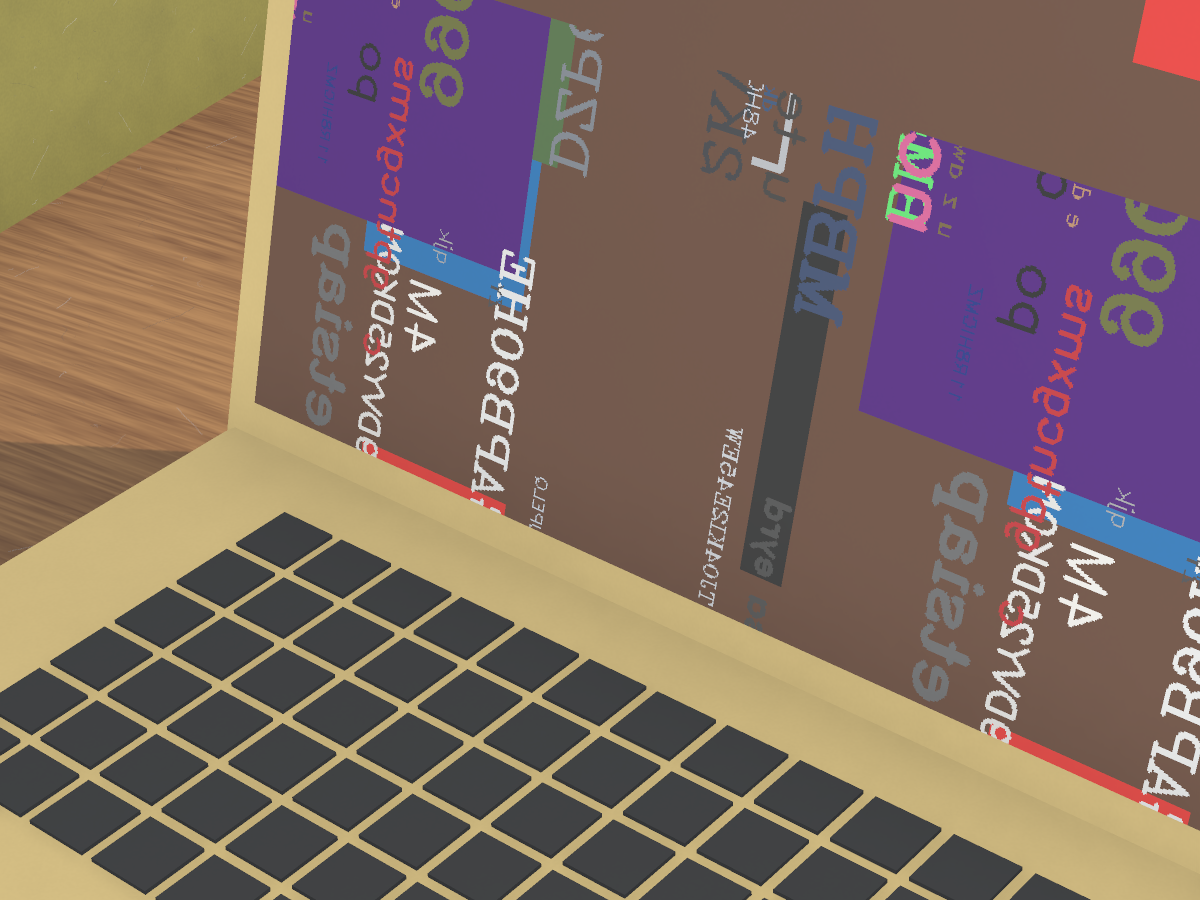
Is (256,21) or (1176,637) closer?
(1176,637)

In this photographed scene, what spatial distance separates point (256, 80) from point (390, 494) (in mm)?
272

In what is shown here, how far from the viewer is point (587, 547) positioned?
60.6cm

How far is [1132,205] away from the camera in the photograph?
504 millimetres

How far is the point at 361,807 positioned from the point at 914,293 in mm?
154

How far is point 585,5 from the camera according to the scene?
0.576 m

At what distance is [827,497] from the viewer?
1.842ft

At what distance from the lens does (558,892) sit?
524mm

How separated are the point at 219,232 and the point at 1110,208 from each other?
0.349 metres

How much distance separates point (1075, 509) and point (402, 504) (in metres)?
0.183

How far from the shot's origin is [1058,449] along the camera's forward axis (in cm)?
52.4

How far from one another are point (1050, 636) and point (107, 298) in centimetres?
32.8

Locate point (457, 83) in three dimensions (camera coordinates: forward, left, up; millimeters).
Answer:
(603, 32, 83)

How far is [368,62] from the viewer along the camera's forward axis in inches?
24.37

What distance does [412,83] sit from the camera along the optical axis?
0.612 m

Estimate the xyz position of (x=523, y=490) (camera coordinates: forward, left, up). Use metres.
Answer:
(0.615, 0.018, -0.009)

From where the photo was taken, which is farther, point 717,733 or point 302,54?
point 302,54

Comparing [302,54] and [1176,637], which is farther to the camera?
[302,54]

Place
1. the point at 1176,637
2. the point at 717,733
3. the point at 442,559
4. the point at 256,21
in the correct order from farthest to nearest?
1. the point at 256,21
2. the point at 442,559
3. the point at 717,733
4. the point at 1176,637

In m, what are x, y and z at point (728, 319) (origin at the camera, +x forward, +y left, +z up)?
(0.569, -0.027, 0.028)

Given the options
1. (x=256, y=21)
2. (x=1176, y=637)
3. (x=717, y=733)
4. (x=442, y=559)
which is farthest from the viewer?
(x=256, y=21)

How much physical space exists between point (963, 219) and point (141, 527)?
0.221 meters

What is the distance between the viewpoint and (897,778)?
0.551 metres
